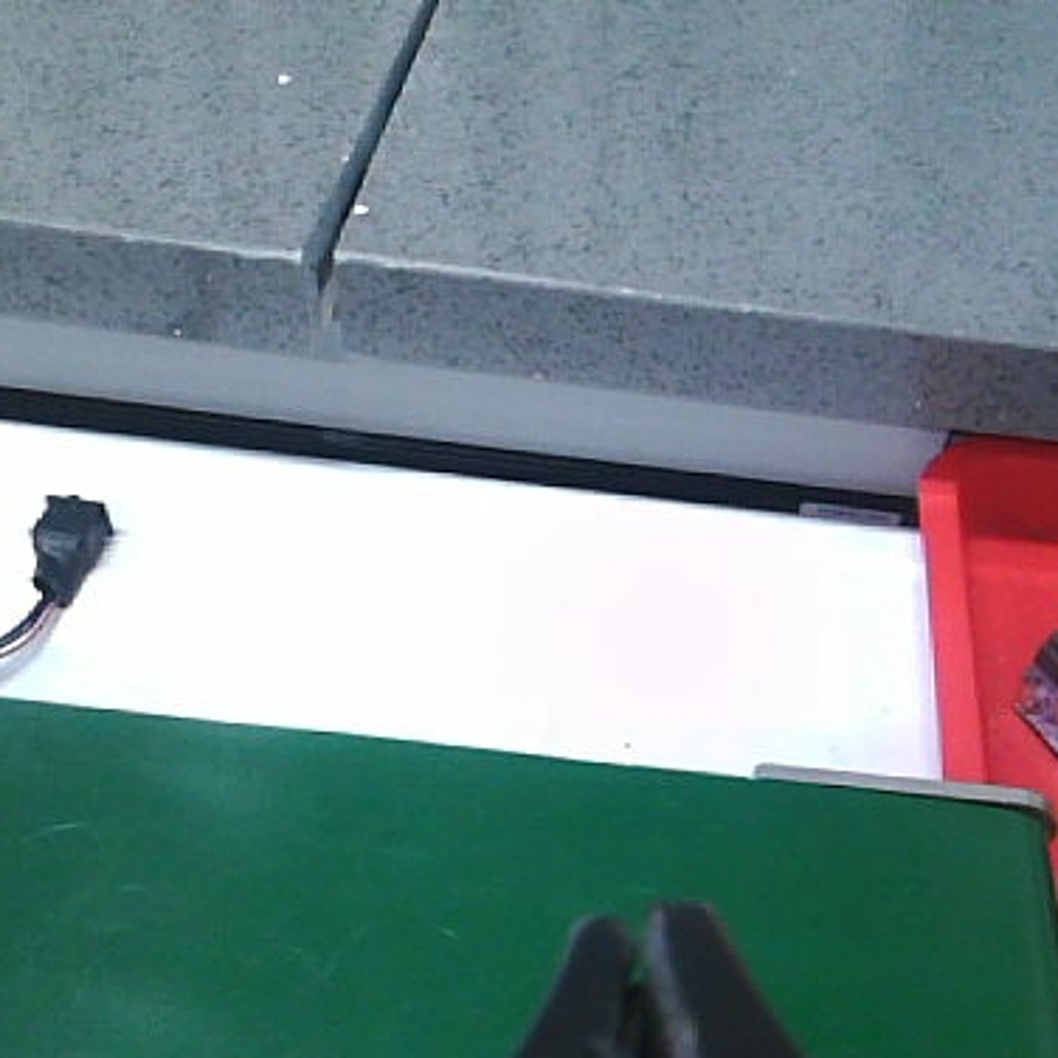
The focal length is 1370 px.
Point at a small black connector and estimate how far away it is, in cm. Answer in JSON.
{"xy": [71, 533], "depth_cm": 47.6}
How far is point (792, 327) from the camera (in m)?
0.455
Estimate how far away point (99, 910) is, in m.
0.322
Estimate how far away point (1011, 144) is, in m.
0.537
